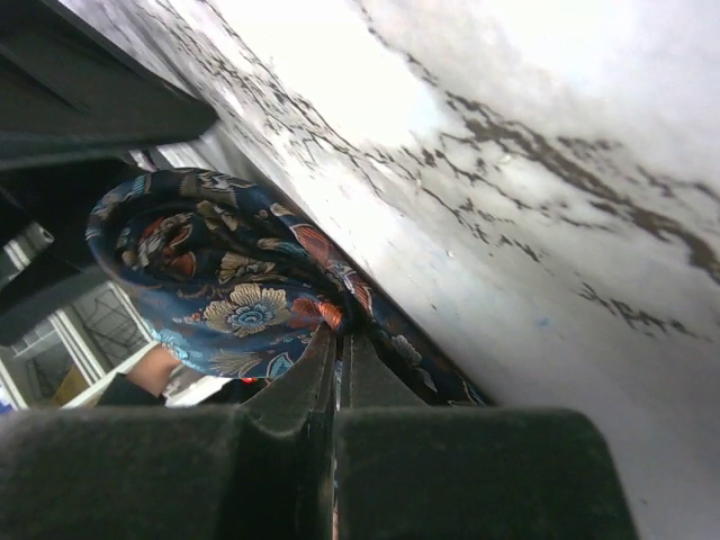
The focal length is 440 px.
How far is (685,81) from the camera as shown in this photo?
0.03 m

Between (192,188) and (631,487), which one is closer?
(631,487)

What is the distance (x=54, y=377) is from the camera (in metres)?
2.34

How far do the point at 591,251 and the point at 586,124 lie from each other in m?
0.02

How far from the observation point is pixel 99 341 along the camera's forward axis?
234.8cm

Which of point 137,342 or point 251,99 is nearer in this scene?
point 251,99

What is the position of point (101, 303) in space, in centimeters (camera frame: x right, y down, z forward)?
(-141.7, 16.7, 237.4)

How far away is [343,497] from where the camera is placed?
3.1 cm

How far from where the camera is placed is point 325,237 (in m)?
0.13

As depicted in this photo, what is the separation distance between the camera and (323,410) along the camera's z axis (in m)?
0.08

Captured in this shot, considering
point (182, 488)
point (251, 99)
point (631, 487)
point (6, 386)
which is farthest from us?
point (6, 386)

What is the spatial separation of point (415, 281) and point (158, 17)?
107 mm

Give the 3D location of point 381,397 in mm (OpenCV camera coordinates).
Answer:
(4, 24, 83)

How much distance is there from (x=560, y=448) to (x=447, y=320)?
6.7 cm

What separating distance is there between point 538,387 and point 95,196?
21.3 cm

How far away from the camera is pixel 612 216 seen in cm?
4.3

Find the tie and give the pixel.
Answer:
(242, 305)

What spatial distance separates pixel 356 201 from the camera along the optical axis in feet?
0.32
